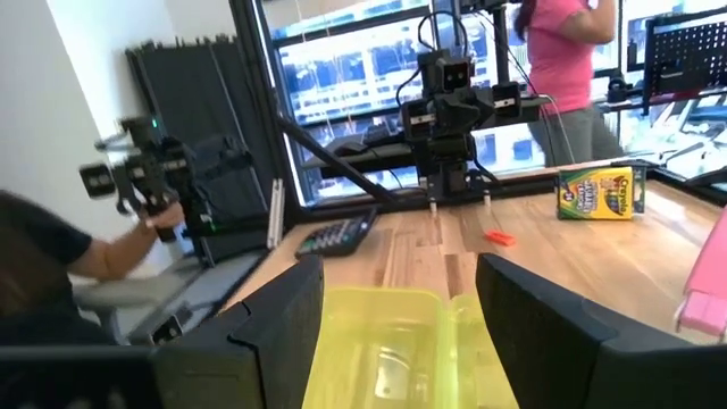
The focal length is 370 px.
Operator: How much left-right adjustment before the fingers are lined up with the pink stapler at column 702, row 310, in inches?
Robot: 10.1 right
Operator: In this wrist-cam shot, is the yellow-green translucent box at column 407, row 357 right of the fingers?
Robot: yes
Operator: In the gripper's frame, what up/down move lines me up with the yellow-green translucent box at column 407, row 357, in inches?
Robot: 8.4 down
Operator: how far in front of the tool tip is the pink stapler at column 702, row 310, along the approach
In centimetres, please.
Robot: 15.0
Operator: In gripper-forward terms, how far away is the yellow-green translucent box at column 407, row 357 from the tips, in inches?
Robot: 7.6
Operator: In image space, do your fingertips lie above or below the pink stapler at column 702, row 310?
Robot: above
